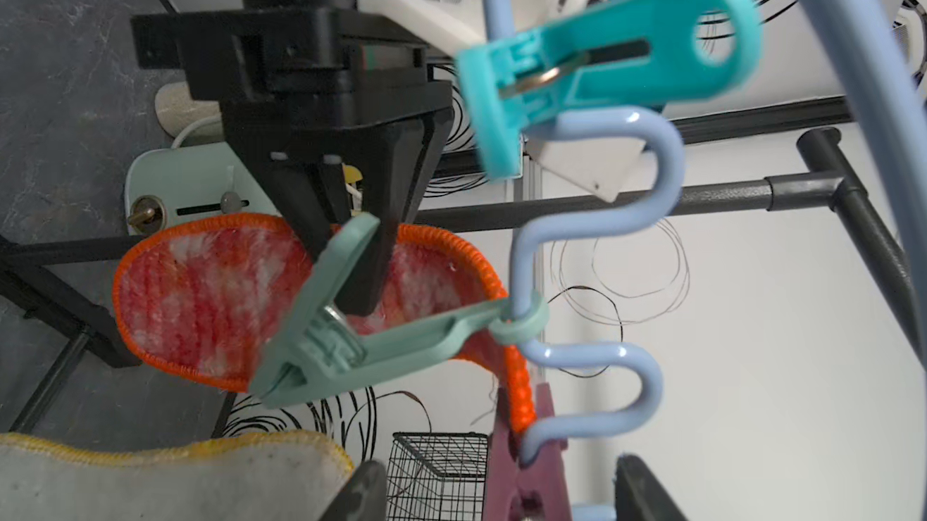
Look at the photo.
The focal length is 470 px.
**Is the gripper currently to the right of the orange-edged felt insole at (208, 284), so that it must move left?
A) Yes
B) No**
A)

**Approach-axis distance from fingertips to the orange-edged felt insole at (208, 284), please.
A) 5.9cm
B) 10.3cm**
B)

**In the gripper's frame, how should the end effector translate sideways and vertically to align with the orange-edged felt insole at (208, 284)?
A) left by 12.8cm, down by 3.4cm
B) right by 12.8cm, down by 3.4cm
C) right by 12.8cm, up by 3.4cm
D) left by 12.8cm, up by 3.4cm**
A)

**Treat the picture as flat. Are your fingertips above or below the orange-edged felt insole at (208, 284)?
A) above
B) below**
B)

